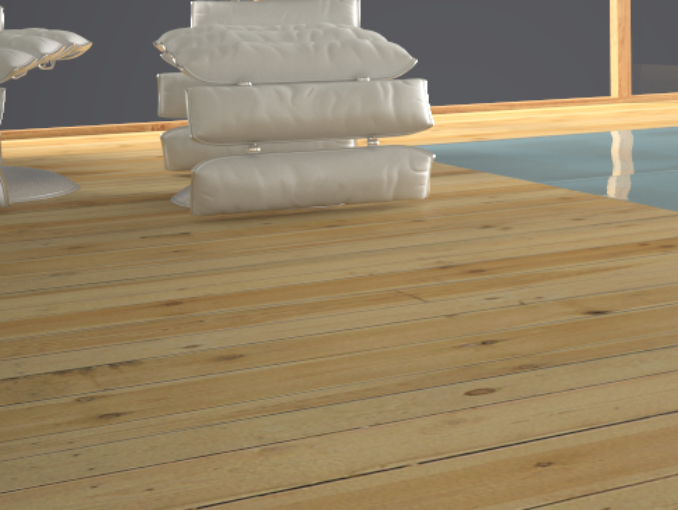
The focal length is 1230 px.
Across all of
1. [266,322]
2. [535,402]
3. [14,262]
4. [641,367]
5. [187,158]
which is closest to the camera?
[535,402]

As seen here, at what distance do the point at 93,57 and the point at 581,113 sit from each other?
2147mm

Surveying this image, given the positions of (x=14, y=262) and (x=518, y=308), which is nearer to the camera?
(x=518, y=308)

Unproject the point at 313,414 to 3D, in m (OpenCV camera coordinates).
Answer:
(-0.03, 0.18, 1.42)

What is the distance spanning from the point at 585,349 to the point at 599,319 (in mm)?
160

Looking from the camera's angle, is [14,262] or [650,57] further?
[650,57]

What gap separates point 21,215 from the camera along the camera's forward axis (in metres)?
3.00

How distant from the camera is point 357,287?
2.07 meters

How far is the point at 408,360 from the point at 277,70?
54.4 inches

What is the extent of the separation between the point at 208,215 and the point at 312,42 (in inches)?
19.3

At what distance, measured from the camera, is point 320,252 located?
2.38 m

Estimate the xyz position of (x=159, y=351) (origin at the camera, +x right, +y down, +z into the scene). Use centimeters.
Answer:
(-24, 13, 172)

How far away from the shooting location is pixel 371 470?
124 centimetres

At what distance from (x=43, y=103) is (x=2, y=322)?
329cm

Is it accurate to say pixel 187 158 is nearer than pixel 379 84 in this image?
No

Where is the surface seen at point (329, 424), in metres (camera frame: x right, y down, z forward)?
(-0.01, 0.18, 1.38)

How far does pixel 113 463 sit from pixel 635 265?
1148 mm

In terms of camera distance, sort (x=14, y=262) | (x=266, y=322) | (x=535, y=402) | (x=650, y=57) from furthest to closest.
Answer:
1. (x=650, y=57)
2. (x=14, y=262)
3. (x=266, y=322)
4. (x=535, y=402)

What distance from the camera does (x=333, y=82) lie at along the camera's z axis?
2.84 metres

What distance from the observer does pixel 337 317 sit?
6.14 ft

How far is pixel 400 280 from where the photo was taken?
6.91 feet

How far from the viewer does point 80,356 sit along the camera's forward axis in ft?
5.63

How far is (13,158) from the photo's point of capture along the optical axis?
14.1ft
